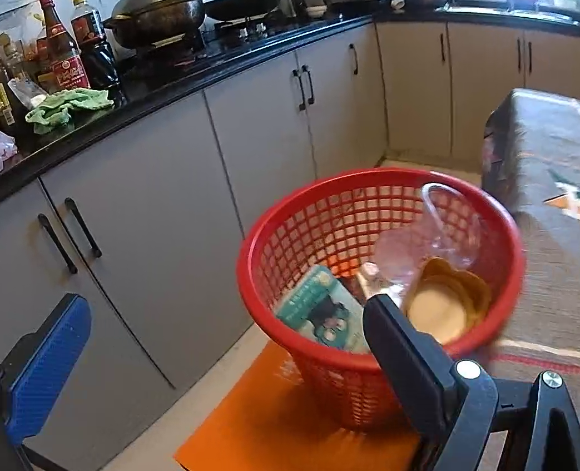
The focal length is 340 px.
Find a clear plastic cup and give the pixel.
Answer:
[449,219]

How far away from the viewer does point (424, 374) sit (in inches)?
3.01

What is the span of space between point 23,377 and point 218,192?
74.9 cm

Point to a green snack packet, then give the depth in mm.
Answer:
(316, 311), 229 mm

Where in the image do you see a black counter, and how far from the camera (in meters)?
(174, 92), 0.602 meters

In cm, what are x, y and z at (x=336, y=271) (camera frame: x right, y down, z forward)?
(4.8, 3.8, 35.2)

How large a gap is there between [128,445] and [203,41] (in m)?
1.178

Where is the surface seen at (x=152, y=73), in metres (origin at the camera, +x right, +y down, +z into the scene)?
(-0.334, -0.402, 0.729)

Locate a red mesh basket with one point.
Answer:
[247,259]

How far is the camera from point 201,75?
643 mm

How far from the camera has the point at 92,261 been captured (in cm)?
54.9

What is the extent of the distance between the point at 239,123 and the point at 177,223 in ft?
0.941

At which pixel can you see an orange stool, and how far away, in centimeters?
(284, 447), 28.6 centimeters

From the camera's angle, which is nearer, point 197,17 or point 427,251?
point 427,251

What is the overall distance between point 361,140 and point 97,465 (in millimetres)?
1539

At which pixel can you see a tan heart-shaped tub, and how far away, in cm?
(446,302), 25.0 cm

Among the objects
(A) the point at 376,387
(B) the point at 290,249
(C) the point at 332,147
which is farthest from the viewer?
(C) the point at 332,147

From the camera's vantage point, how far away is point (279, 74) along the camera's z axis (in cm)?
87.0

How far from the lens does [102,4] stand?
815 millimetres

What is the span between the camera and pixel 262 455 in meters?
0.282

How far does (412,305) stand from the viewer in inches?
9.80

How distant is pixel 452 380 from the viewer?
0.072 m
